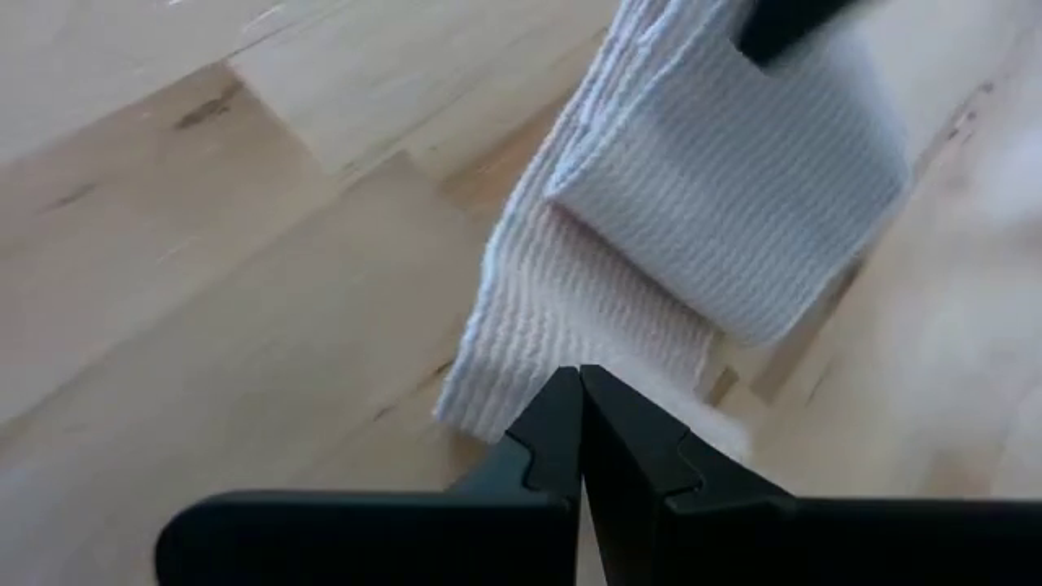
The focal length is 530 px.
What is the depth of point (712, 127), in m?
0.132
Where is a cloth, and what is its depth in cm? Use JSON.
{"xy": [718, 168], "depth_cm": 13.5}
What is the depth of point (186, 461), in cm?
10.8
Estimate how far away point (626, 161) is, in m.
0.134
